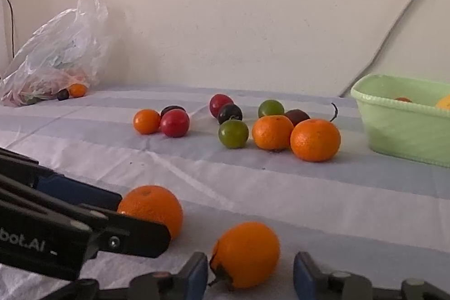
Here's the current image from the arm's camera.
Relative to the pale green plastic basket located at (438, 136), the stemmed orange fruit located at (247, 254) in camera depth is closer.
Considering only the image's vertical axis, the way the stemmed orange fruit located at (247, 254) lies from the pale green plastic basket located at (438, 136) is down.
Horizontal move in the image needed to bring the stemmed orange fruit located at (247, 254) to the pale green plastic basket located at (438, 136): right.
